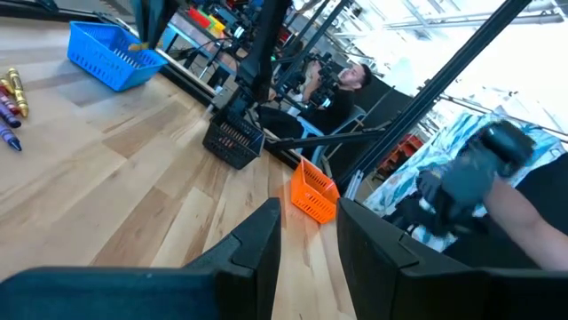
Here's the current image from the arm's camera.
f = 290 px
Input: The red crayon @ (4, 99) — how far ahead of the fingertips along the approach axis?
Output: 0.211m.
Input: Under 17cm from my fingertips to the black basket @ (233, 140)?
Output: No.
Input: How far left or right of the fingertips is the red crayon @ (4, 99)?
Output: It's 0.311m left.
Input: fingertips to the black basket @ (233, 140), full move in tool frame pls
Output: Move the gripper 0.108m left, 0.088m down and 0.412m forward.
